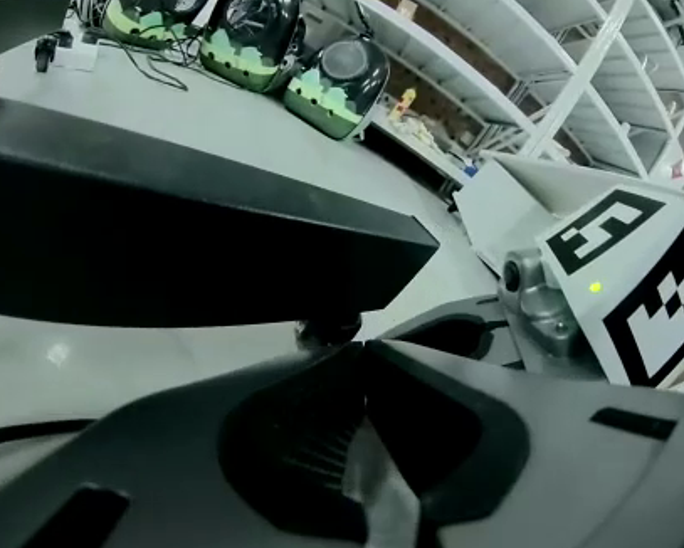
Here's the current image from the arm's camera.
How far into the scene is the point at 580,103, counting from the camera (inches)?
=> The depth is 36 inches.
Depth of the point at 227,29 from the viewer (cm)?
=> 53 centimetres, roughly.
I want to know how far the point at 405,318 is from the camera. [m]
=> Roughly 0.29 metres.
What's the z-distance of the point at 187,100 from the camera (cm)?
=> It's about 39 centimetres away.
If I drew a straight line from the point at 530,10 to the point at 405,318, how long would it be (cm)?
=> It's about 214 centimetres.
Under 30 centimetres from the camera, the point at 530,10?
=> No.
